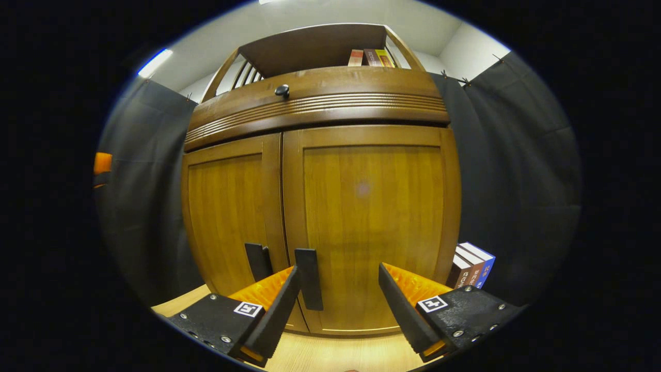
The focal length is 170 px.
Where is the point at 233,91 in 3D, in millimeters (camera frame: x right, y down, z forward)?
(-216, -243, 251)

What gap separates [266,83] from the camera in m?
0.245

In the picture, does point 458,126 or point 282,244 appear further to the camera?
point 458,126

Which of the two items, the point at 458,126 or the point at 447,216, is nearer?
the point at 447,216

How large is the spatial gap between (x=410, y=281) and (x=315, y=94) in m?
0.303

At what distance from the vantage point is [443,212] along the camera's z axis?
0.216m

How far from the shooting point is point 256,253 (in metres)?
0.229

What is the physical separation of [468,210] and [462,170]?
0.249 metres

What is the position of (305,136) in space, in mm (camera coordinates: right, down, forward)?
(-40, -90, 231)

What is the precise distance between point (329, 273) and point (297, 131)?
25.8cm

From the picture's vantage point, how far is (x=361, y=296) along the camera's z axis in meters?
0.236

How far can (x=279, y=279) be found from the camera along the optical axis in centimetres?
11.4

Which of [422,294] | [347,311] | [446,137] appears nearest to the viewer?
[422,294]

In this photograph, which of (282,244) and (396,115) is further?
(282,244)

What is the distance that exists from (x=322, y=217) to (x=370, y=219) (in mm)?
68

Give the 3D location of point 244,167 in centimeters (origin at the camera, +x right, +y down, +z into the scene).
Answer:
(-14.6, -4.3, 24.6)

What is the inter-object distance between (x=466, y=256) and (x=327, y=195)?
1.475 feet

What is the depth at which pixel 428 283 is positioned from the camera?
84 millimetres

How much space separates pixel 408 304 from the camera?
2.60 inches

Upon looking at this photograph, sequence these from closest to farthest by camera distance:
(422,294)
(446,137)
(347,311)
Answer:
1. (422,294)
2. (446,137)
3. (347,311)

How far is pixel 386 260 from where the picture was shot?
0.230m

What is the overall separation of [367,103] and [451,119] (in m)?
0.853

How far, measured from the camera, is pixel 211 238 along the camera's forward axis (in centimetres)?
26.6
